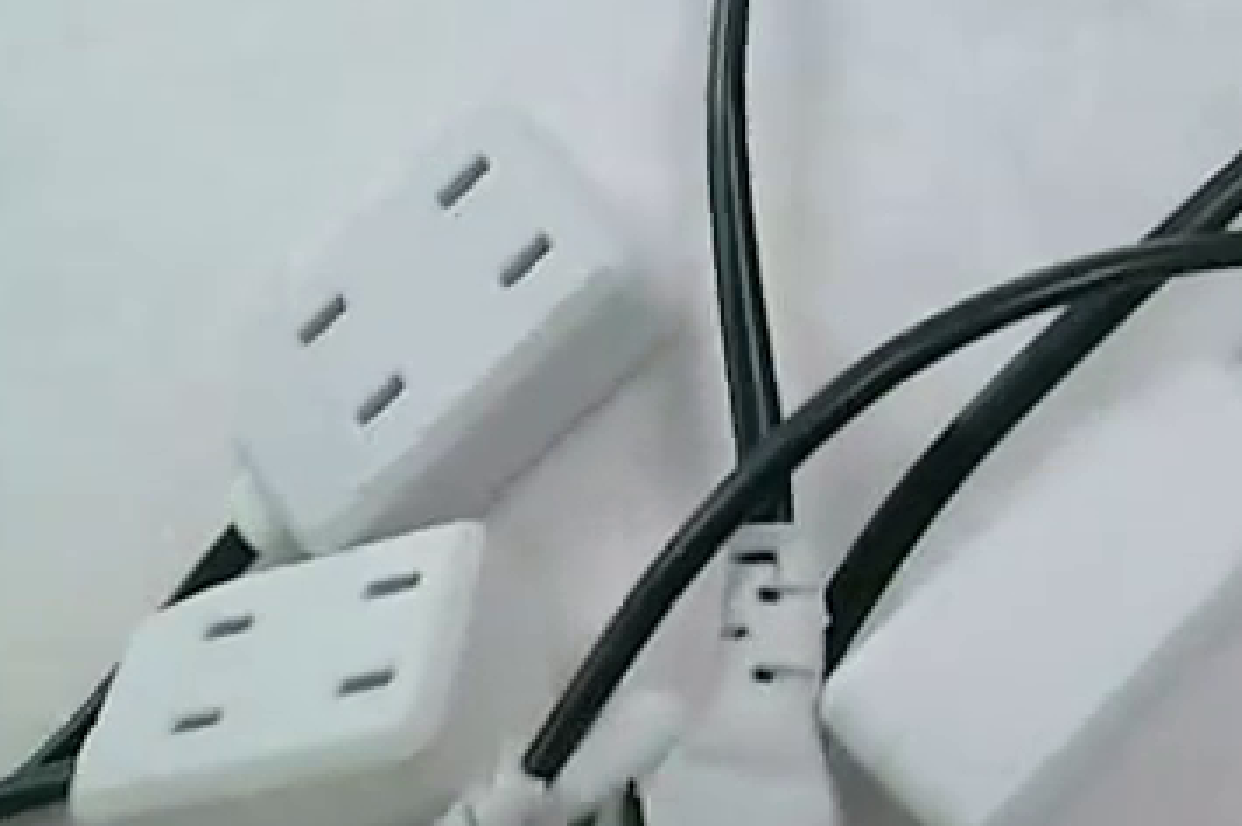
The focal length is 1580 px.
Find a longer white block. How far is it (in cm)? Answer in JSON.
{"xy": [1065, 603], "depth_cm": 14.4}
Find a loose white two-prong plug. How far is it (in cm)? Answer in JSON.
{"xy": [757, 813], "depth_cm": 14.8}
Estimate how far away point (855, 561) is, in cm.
16.6
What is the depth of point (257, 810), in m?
0.171
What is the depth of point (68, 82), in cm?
21.6
